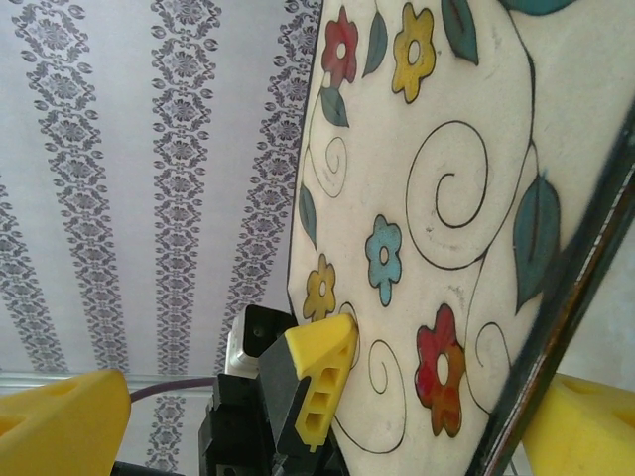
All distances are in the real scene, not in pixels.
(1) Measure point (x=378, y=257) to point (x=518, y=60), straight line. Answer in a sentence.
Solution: The distance separating point (x=378, y=257) and point (x=518, y=60) is roughly 9.4 cm.
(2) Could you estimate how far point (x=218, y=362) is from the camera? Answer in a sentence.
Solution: In this image, the depth of point (x=218, y=362) is roughly 96.7 cm.
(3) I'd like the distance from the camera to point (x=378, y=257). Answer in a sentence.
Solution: The distance between the lens and point (x=378, y=257) is 16.6 cm.
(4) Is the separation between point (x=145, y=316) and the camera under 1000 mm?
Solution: Yep
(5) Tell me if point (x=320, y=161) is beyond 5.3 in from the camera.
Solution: Yep
